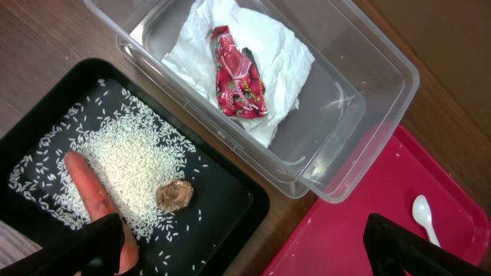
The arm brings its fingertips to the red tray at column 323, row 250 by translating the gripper 112 millimeters to the right, 231 millimeters down and 180 millimeters forward.
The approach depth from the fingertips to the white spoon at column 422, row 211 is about 228 millimeters.
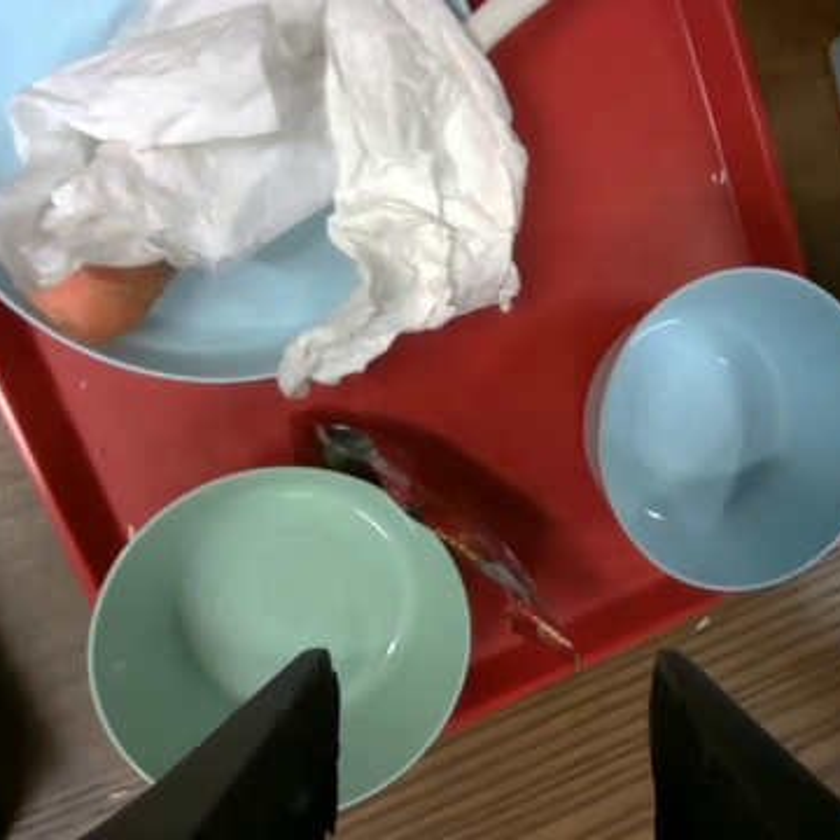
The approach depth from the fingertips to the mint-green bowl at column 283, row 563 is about 160 millimeters.
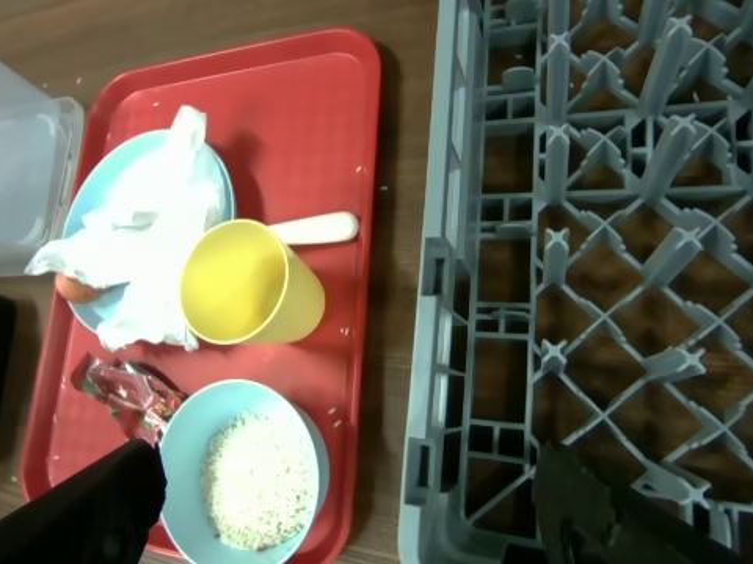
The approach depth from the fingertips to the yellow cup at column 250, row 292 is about 252 millimeters.
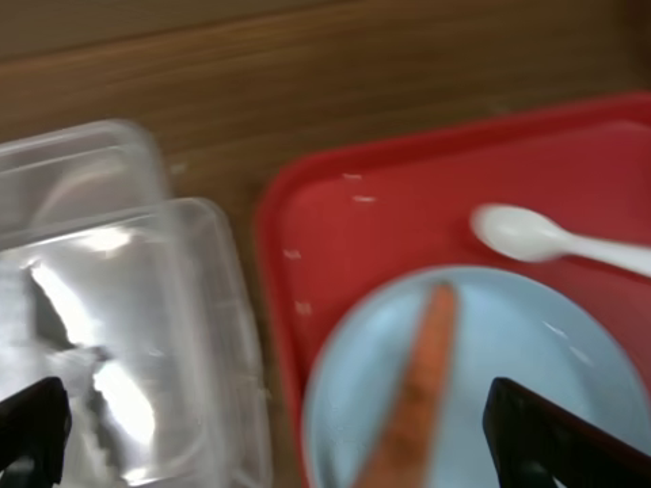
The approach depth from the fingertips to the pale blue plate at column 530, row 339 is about 137 millimeters.
